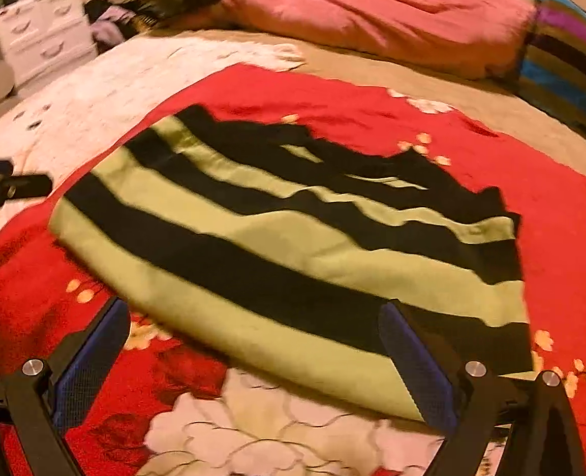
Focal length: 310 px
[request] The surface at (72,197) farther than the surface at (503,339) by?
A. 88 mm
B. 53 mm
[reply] B.
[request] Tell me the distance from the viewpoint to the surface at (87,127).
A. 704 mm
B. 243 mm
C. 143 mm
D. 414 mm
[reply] D.
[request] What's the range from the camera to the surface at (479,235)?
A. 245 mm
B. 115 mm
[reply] A.
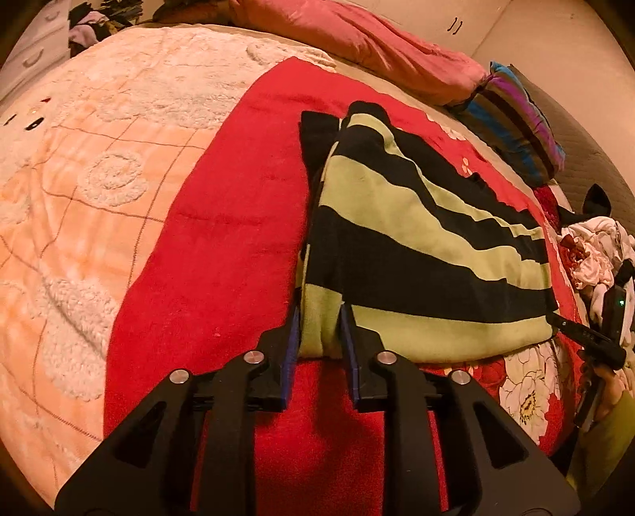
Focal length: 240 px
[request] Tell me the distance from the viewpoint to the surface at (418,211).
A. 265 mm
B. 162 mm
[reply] B.
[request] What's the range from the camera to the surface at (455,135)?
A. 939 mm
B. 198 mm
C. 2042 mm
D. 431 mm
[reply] D.
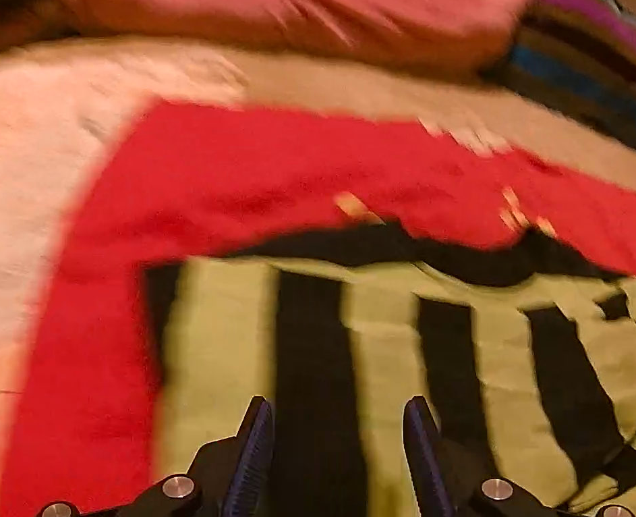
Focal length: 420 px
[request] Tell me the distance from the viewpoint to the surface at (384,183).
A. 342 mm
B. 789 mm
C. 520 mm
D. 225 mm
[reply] A.
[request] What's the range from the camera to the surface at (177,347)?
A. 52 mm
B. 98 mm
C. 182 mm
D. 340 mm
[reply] C.
